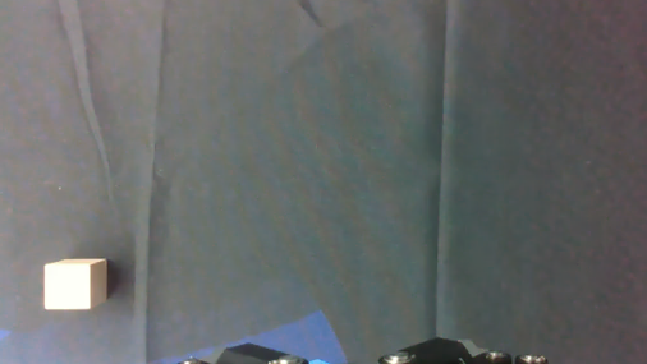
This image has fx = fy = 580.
Q1. how far away is the spot at pixel (x=136, y=204) from the camera in this shot
A1. 0.417 m

Q2. How far is the small block at pixel (x=73, y=284) from where the picture was taken?
A2. 0.390 m

Q3. Work out how far the spot at pixel (x=344, y=326) is from the camera's viewpoint.
A3. 0.412 m

